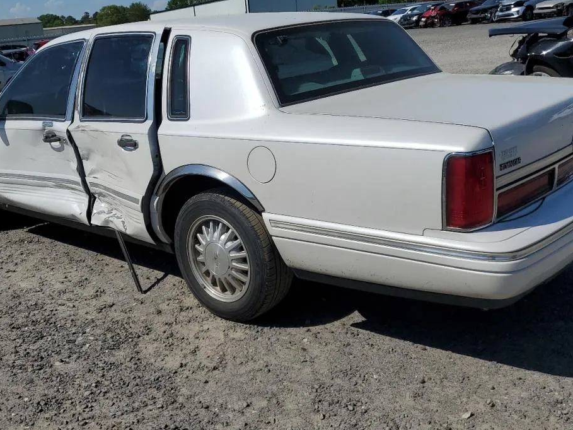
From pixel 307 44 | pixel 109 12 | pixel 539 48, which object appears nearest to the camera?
pixel 307 44

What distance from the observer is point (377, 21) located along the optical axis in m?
4.43

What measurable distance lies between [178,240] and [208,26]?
1258 millimetres

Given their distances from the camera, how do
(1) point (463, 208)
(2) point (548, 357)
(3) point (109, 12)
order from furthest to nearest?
(3) point (109, 12)
(2) point (548, 357)
(1) point (463, 208)

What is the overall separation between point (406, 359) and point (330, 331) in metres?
0.47

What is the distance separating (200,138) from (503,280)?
1683mm

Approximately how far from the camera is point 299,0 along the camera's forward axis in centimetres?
3847

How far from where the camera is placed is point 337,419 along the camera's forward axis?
2.89 m

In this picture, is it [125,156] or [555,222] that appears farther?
[125,156]

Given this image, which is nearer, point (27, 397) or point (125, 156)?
point (27, 397)

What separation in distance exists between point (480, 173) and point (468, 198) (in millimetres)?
113

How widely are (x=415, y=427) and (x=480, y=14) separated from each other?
40.5m

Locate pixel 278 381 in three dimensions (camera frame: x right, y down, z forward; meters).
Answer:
(-0.04, 0.79, 3.20)

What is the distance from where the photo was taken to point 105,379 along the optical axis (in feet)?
10.8

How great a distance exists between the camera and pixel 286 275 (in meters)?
3.48

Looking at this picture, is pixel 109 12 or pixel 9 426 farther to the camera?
pixel 109 12

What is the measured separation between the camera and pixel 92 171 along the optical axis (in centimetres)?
424

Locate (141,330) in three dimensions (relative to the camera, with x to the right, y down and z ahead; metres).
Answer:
(-0.84, 0.67, 3.80)

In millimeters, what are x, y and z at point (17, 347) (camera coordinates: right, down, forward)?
(-1529, 756, 3686)

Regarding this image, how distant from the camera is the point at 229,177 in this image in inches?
134

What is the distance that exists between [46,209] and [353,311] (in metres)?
2.39

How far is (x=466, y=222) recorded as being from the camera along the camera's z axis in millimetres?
2782

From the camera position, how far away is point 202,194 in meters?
3.60
